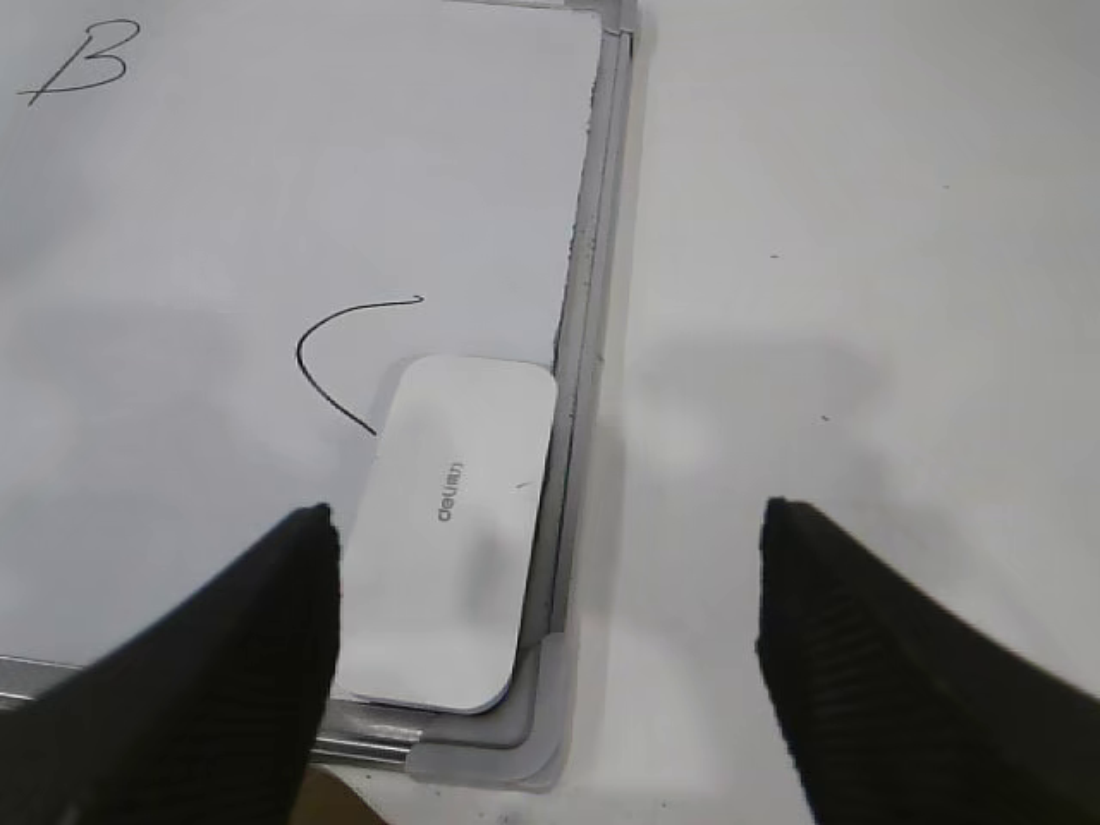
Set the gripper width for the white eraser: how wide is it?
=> approx. 2.4 inches
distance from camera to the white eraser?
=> approx. 11.4 inches
